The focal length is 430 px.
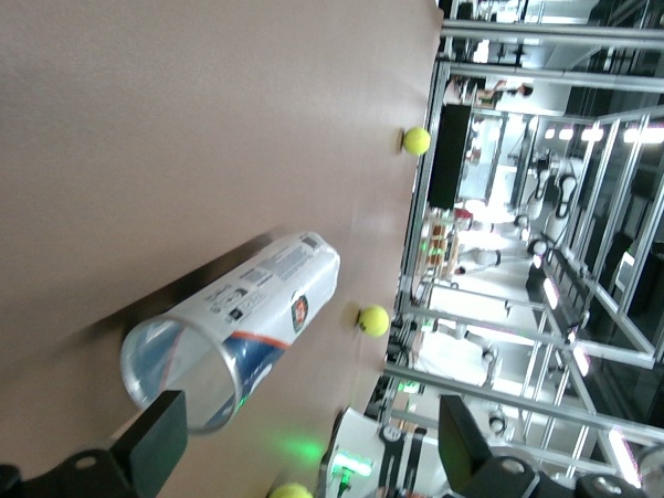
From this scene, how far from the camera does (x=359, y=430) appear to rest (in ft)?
2.972

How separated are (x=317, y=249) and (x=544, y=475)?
0.956 feet

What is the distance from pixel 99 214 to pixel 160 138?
0.194ft

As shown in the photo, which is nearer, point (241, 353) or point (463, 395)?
point (241, 353)

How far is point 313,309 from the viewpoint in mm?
344

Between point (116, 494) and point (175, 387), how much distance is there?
0.662 ft

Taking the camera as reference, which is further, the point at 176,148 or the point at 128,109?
the point at 176,148

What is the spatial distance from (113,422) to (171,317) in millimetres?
75

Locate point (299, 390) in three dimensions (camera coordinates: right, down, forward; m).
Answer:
(-0.046, 0.202, 0.608)

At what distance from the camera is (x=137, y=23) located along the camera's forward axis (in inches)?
8.47

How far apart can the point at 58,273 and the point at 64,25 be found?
0.106 metres

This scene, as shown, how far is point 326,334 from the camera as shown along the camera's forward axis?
697 mm

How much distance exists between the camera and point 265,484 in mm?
536

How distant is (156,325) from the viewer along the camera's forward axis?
0.247 metres

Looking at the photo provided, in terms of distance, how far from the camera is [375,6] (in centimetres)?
61.9

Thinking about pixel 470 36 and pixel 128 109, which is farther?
pixel 470 36

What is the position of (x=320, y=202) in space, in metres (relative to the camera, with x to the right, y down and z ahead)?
(-0.014, -0.059, 0.546)

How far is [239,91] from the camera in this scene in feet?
1.038

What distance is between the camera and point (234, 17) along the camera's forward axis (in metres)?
0.294

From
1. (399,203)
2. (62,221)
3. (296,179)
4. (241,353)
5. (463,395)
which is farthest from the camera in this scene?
(463,395)

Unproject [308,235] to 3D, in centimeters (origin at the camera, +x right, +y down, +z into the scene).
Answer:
(-2.1, -1.2, 39.9)

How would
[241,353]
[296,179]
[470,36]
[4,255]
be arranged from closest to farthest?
[4,255] → [241,353] → [296,179] → [470,36]

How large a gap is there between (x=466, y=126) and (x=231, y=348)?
6.345 feet
